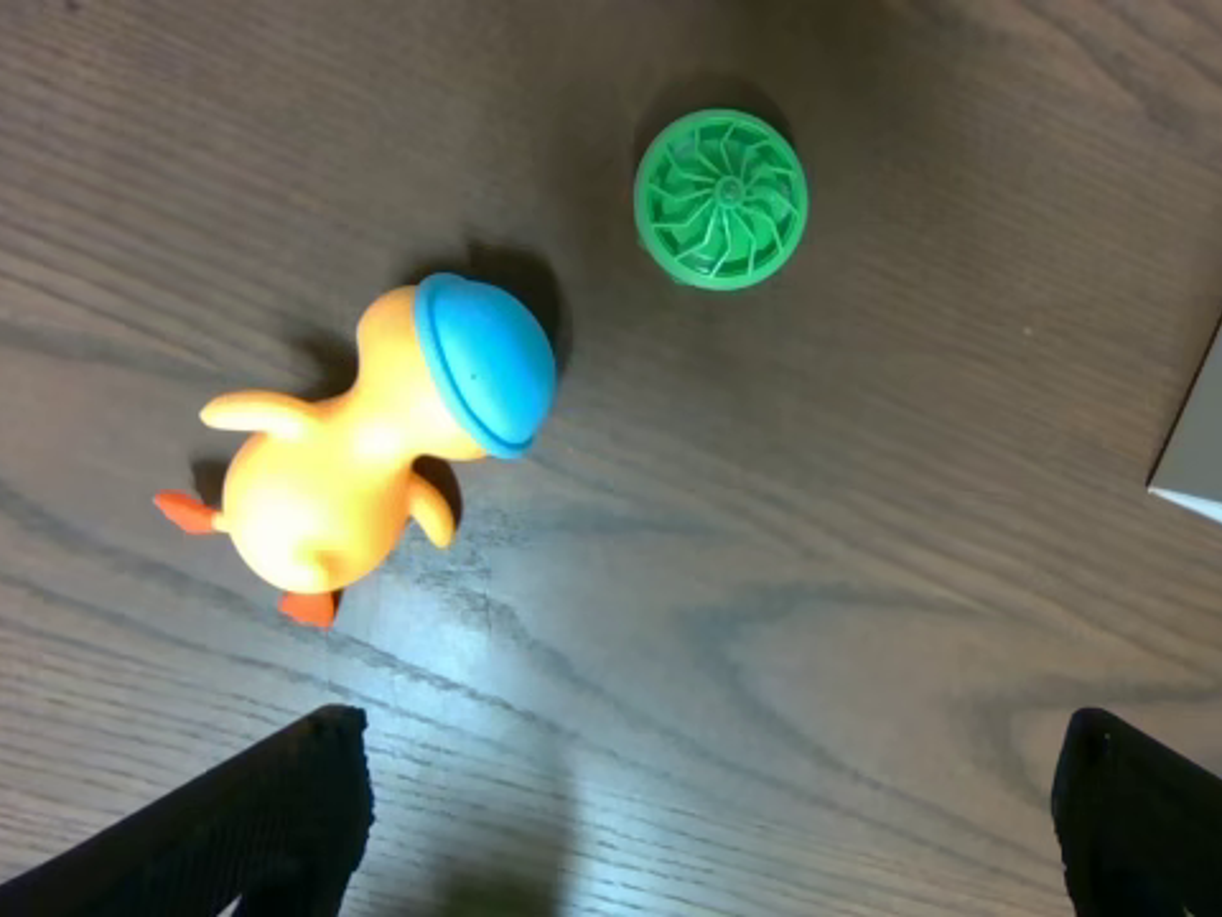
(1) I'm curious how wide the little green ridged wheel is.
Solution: Probably around 50 mm.
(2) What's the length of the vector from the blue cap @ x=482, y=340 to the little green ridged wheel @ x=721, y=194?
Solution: Just about 81 mm.
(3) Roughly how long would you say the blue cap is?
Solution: 50 mm, roughly.
